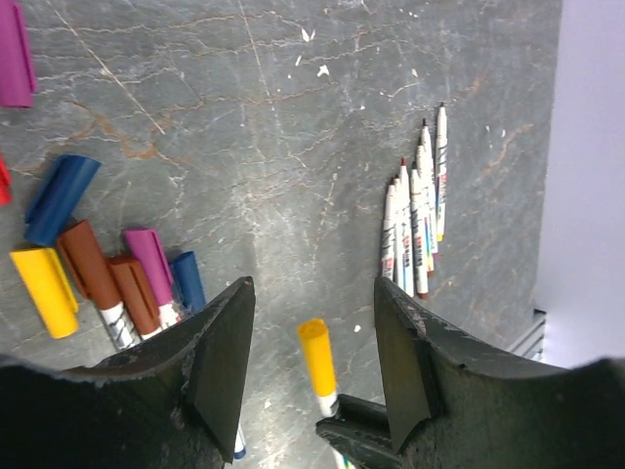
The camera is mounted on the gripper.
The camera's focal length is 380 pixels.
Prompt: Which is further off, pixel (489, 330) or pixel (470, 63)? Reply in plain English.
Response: That would be pixel (489, 330).

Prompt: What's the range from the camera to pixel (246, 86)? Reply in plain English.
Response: Close to 0.220 m.

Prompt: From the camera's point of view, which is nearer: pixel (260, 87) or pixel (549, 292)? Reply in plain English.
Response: Pixel (260, 87) is closest.

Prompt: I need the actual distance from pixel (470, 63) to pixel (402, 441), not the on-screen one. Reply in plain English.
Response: Roughly 0.402 m in a straight line.

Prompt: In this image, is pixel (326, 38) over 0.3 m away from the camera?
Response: no

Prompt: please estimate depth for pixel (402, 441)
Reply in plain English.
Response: Close to 0.097 m.

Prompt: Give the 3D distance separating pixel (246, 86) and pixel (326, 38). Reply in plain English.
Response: It's about 0.076 m.

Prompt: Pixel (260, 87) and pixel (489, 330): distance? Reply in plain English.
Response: Around 0.463 m, point to point.

